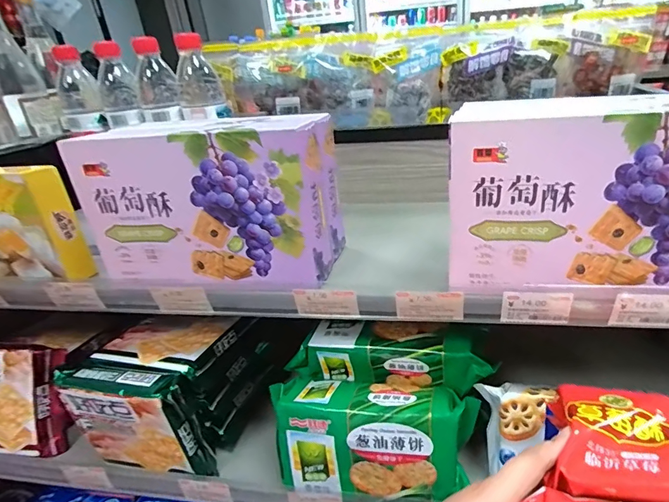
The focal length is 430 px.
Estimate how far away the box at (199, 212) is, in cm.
39.2
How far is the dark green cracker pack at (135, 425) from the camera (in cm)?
42.8
